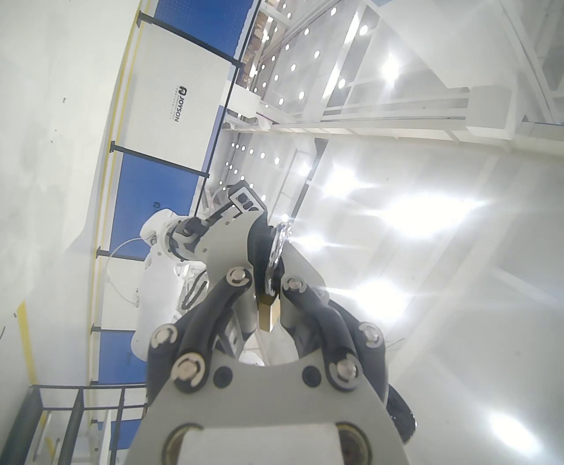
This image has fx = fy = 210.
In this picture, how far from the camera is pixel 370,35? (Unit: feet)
11.9 feet

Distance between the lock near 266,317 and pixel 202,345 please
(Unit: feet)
0.2 feet

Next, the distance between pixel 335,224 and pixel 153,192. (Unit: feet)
11.5 feet

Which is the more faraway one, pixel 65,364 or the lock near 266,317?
pixel 65,364

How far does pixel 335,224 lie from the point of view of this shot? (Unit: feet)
15.1 feet

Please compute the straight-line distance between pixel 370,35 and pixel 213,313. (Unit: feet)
17.7 feet

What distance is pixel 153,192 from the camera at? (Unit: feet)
9.3 feet

